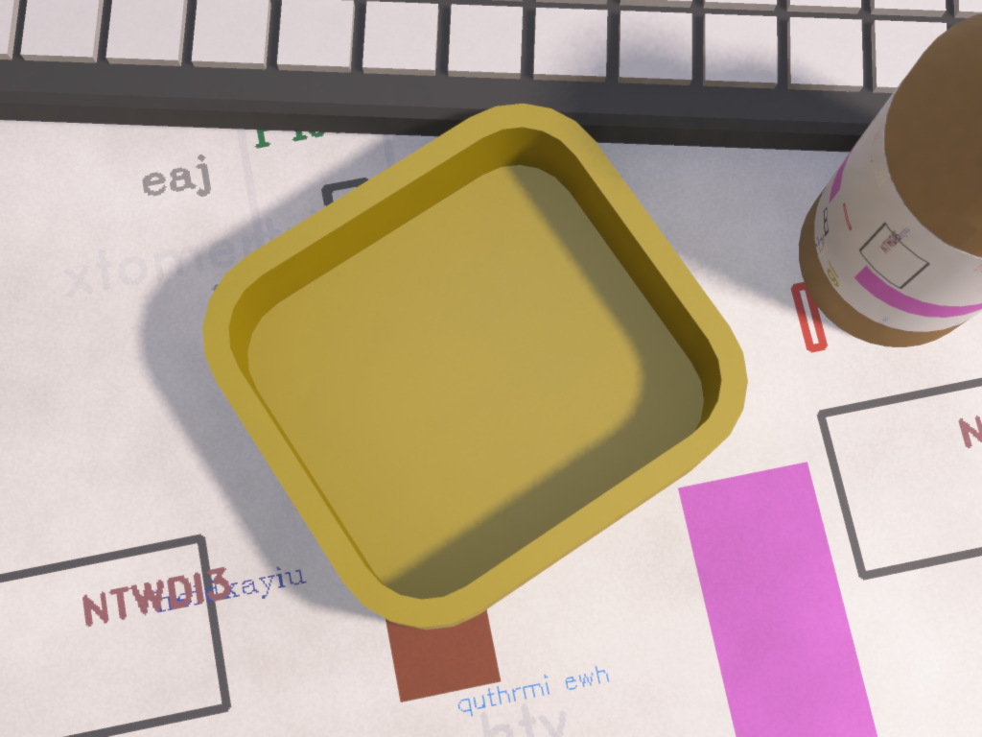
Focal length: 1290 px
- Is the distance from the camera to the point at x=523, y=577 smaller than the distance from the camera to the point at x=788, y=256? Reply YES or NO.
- YES
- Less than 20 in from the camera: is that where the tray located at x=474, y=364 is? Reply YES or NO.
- YES
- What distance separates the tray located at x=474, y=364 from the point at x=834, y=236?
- 3.2 in
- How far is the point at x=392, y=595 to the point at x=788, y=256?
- 4.7 in
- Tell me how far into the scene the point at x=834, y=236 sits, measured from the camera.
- 10.5 in
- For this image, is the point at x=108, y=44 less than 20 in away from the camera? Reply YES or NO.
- YES
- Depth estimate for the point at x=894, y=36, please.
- 11.4 in
